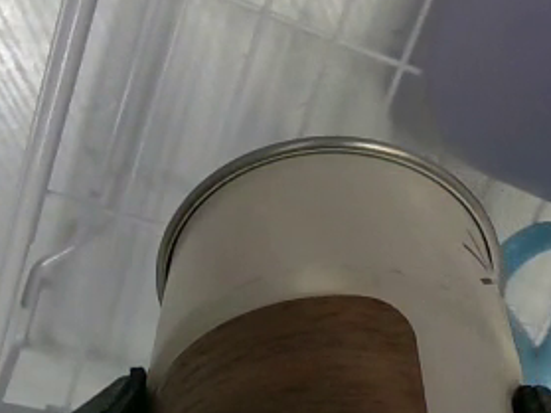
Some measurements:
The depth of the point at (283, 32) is 323 mm.
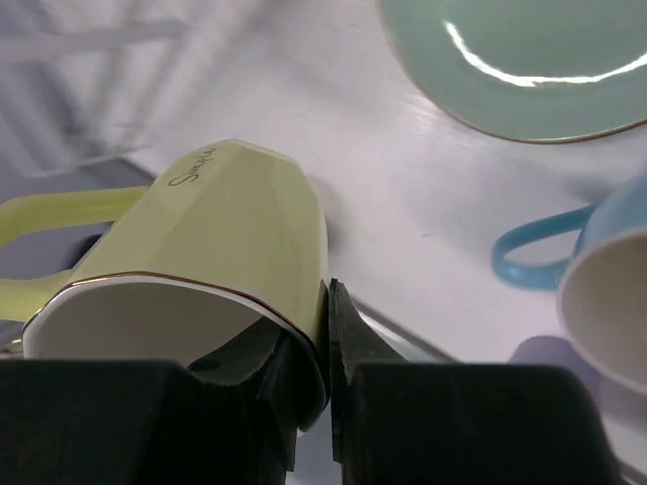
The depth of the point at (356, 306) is 418 mm.
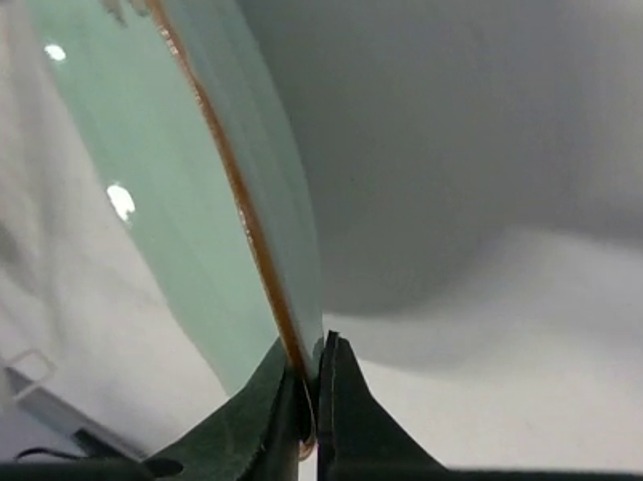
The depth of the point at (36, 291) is 468 mm.
